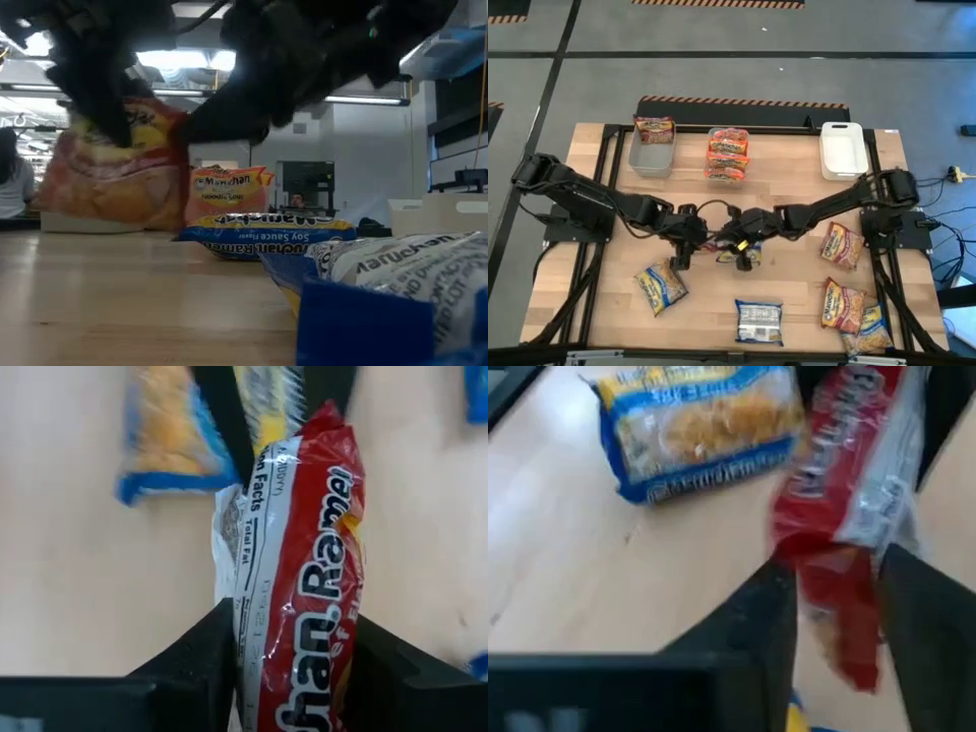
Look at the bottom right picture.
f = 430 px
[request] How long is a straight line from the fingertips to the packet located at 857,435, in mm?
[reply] 35 millimeters
